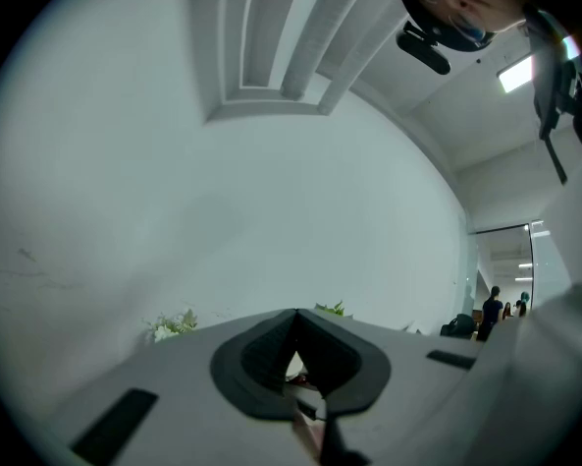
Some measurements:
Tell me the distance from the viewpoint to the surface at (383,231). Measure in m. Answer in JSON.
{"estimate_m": 0.733}
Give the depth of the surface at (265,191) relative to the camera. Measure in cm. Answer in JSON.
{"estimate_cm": 58.1}
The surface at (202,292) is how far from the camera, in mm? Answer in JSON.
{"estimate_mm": 453}
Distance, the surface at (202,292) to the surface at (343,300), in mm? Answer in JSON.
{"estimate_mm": 564}
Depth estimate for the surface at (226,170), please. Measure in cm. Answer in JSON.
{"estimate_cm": 54.9}
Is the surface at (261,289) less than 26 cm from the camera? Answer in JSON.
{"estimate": false}
